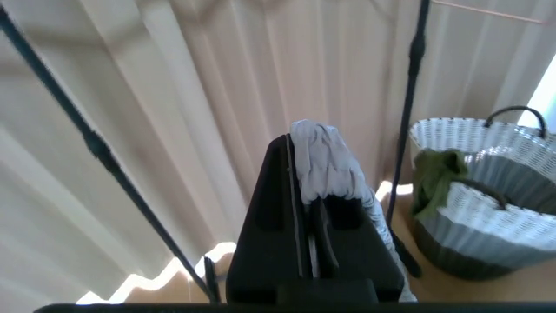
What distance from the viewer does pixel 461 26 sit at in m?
0.84

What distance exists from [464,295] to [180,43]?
1.17m

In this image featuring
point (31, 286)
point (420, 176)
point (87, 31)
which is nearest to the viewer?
point (87, 31)

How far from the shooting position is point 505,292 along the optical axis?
93.7 cm

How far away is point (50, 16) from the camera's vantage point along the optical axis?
0.53 meters

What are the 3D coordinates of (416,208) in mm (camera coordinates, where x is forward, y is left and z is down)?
(816, -416, 150)

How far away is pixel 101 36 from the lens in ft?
2.03

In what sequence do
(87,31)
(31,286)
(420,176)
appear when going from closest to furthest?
(87,31) < (420,176) < (31,286)

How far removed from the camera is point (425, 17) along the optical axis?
23.43 inches

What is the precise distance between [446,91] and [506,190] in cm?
41.0

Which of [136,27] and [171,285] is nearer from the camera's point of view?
[136,27]

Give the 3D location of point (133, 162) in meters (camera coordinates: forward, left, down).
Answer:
(0.773, 0.384, 0.015)

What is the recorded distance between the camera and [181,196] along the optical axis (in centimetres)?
97.5

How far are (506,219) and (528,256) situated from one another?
0.16 meters

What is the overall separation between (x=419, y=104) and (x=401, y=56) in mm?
227

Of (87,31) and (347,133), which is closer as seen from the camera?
(87,31)

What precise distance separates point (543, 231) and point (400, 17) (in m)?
0.65

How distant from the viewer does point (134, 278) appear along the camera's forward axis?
1164 millimetres

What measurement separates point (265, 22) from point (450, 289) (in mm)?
1059

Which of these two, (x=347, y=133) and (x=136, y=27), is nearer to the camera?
(x=136, y=27)

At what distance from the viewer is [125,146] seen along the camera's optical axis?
0.74 metres

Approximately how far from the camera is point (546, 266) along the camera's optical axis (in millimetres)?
966

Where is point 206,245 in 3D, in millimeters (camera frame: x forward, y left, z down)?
(1184, 282, 373)
